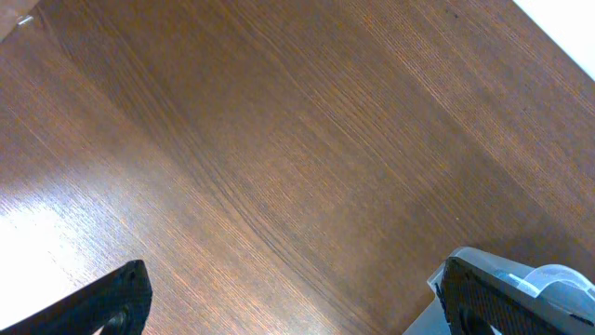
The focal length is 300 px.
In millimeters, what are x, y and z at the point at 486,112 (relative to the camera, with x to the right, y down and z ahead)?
(229, -69, 365)

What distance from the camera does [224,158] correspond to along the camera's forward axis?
0.37 meters

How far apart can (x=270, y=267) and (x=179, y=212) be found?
0.13 metres

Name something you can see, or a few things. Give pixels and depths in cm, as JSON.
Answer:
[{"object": "bare brown wooden table", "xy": [278, 140], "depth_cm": 36.7}]

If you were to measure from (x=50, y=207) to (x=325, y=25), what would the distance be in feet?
1.33

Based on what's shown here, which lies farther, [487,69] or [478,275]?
[487,69]

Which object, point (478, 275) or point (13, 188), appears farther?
point (13, 188)

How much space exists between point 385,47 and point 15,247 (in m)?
0.52

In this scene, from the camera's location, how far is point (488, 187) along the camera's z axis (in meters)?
0.37

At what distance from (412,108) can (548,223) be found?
22.1 cm

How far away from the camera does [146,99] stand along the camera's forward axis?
0.37 m

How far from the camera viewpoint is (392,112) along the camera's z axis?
1.201 ft

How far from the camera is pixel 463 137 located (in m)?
0.37

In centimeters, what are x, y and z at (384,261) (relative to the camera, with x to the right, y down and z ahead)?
(10.5, 11.4, 36.9)

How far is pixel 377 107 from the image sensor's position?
0.37 metres

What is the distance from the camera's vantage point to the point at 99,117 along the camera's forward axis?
0.37m

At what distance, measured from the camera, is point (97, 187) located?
1.210 feet
